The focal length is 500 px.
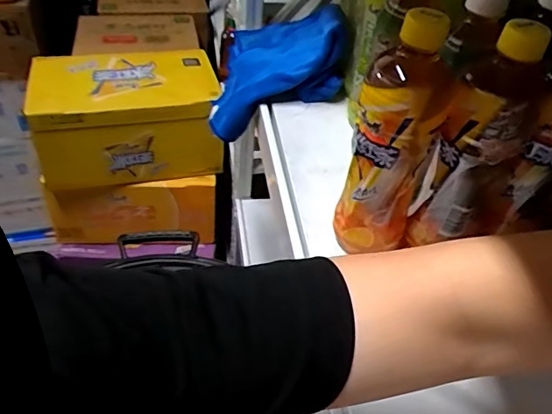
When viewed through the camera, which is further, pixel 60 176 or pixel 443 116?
pixel 60 176

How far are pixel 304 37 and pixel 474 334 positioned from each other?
53.9 centimetres

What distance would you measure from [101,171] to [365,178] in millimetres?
837

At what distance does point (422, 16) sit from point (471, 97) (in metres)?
0.070

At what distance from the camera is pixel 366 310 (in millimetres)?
232

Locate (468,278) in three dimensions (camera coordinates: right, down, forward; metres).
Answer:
(0.090, 0.033, 0.231)

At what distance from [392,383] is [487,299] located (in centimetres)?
6.1

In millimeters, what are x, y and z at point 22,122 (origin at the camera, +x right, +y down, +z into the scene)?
(-758, -253, 1480)

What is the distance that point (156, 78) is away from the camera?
1.082 m

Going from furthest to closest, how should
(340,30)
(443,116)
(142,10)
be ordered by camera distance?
(142,10), (340,30), (443,116)

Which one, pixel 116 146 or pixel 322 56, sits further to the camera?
pixel 116 146

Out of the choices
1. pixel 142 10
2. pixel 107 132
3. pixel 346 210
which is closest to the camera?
pixel 346 210

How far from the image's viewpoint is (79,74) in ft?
3.542

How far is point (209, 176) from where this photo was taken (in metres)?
1.189

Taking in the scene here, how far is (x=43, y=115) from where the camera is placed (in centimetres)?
95.8

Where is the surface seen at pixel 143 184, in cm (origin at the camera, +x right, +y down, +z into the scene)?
(-31.1, -5.2, 115.9)

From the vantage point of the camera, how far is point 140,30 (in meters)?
1.269

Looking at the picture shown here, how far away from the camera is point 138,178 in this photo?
1146mm

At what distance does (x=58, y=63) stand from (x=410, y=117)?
982 millimetres

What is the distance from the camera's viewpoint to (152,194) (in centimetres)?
118.0

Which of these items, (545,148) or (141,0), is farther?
(141,0)

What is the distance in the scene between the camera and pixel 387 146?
0.370 m

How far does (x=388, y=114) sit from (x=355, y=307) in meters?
0.170
